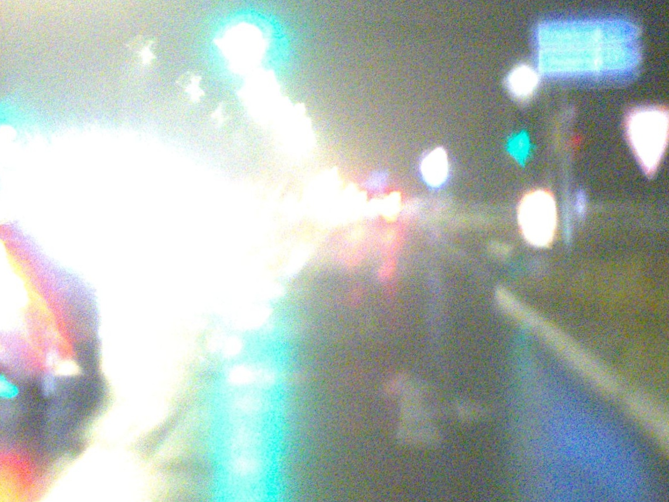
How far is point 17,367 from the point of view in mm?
12857

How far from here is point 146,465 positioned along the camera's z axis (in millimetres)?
11222

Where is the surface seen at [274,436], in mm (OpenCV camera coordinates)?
(-382, 1179, 12918)

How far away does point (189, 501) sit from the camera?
10.2m

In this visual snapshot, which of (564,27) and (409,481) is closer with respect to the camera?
(409,481)

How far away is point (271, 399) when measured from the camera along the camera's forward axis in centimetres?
1464

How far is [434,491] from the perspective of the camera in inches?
403

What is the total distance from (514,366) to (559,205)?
4.35 meters

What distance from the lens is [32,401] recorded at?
12.7 meters

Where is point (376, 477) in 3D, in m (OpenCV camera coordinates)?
(0.23, 1.21, 10.86)

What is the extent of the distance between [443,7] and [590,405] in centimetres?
1022

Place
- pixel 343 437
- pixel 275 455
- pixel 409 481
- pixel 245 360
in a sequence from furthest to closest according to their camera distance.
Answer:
pixel 245 360, pixel 343 437, pixel 275 455, pixel 409 481

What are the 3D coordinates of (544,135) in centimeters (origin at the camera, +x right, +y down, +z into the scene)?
(510, -277, 4854)

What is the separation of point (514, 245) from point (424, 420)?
3334 cm

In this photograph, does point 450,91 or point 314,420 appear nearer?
point 314,420

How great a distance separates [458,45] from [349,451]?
37.3 metres

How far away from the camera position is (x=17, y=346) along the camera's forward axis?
42.4 ft

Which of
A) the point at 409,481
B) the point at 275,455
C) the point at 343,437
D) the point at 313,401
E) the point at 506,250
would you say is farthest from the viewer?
the point at 506,250

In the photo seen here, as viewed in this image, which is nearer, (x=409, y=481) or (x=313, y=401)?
(x=409, y=481)

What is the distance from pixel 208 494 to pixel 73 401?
4.03 m

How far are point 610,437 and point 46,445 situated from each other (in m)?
37.3

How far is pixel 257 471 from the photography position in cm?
1124

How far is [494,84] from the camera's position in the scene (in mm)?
50398
